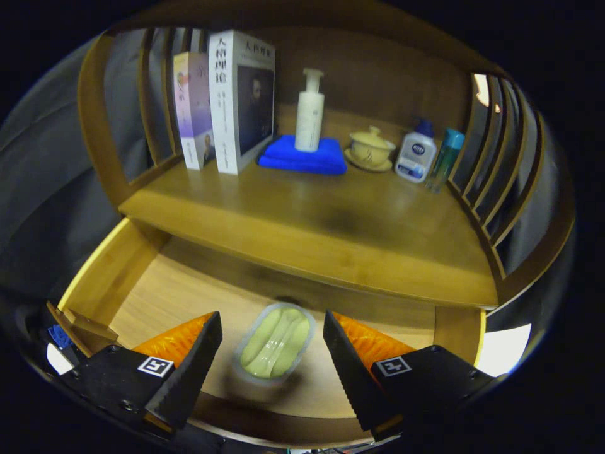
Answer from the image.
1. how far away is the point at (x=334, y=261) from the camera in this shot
7.1 in.
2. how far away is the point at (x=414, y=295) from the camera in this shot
6.3 in.
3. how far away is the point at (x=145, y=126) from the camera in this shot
8.1 in.
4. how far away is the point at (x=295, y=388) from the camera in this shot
6.9 in.
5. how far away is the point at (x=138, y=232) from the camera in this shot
9.4 in.
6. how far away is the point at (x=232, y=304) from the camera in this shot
10.0 in.
